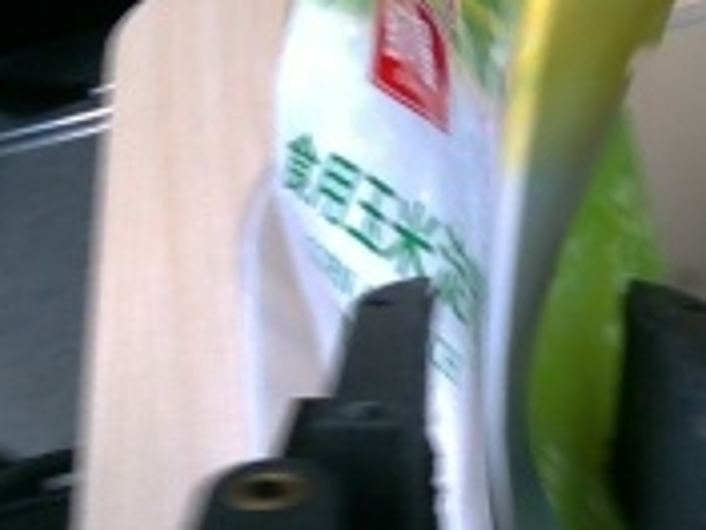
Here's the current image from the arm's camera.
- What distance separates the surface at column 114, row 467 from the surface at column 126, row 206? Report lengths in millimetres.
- ~88 mm.
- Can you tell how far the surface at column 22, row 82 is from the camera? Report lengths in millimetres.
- ~1250 mm.
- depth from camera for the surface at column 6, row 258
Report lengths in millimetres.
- ~1160 mm.
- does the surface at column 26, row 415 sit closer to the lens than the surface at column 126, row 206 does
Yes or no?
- No.
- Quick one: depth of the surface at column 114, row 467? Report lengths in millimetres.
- ~264 mm.
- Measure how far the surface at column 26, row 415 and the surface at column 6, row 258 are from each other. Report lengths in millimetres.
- ~221 mm.
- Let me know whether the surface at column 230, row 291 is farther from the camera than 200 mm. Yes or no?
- Yes.
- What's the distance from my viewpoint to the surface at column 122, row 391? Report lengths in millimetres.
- ~274 mm.
